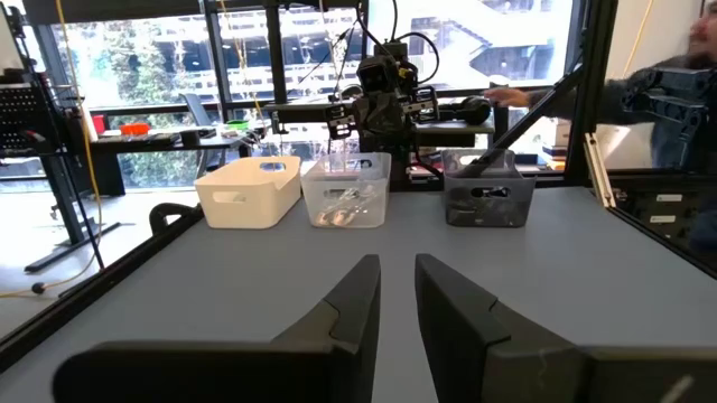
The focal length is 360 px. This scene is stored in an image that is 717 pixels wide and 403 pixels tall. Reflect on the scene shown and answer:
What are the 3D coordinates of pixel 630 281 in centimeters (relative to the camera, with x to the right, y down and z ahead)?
(30.9, 8.8, 41.3)

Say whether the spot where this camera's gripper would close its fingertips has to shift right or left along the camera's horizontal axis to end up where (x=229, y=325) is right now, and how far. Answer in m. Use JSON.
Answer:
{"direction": "left", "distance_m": 0.148}

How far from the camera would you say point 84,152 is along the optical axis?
6.619ft

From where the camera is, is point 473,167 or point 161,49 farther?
point 161,49

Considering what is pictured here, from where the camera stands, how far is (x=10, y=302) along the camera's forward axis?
1979mm

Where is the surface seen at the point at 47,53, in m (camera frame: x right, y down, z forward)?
(-2.729, -1.319, 3.118)

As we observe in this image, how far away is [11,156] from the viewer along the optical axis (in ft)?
6.558

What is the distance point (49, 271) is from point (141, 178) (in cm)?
136.6

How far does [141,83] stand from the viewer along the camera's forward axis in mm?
3236

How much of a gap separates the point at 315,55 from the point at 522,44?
5.940ft

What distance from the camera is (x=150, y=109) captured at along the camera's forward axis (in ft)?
10.636

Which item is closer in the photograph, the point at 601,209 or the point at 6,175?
the point at 601,209

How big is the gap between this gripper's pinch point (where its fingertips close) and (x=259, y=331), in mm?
297

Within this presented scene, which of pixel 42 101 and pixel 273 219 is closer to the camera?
pixel 273 219

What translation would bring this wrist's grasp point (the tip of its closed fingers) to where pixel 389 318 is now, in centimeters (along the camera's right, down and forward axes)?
(1.8, 9.7, 26.2)

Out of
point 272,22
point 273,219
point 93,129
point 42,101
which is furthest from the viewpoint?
point 93,129

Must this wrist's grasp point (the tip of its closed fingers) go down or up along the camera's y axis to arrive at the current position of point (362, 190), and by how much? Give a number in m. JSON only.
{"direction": "up", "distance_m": 0.041}

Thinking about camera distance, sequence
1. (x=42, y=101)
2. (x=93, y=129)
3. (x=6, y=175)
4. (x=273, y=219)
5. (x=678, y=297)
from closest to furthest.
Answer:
(x=678, y=297)
(x=273, y=219)
(x=42, y=101)
(x=93, y=129)
(x=6, y=175)

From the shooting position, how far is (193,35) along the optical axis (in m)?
3.113

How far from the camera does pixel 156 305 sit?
0.412 m

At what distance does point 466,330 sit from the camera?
2.60 inches

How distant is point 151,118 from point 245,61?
3.319ft

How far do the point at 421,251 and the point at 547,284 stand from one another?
0.161m

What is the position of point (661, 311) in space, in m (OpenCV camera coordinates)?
(0.301, 0.107, 0.360)

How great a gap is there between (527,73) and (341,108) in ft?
10.563

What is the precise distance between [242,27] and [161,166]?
1.482 meters

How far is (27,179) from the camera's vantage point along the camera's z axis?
10.110ft
